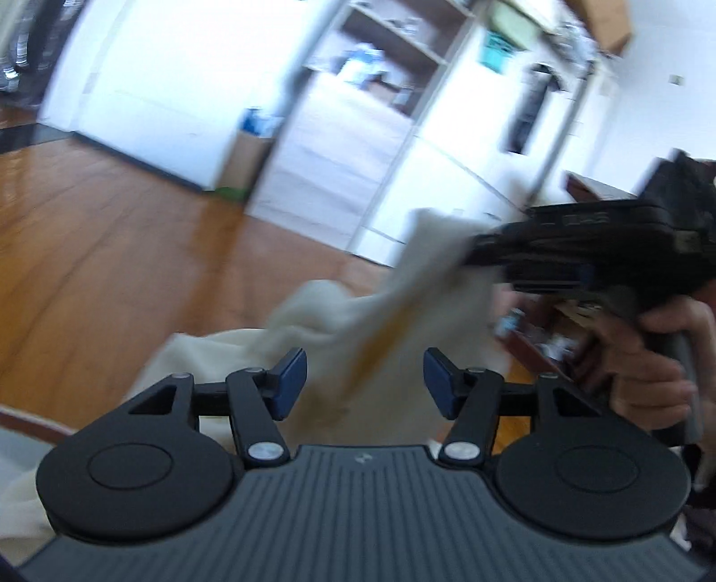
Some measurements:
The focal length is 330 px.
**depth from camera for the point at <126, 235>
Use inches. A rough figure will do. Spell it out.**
Twenty inches

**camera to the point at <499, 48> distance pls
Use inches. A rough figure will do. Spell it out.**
Forty inches

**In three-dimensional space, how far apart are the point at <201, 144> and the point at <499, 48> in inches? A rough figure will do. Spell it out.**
Forty-nine inches

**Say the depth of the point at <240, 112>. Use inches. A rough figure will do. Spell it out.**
Thirty-eight inches

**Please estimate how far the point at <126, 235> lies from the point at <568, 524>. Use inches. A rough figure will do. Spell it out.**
Twenty-eight inches

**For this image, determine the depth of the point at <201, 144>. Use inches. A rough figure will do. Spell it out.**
Thirty-nine inches

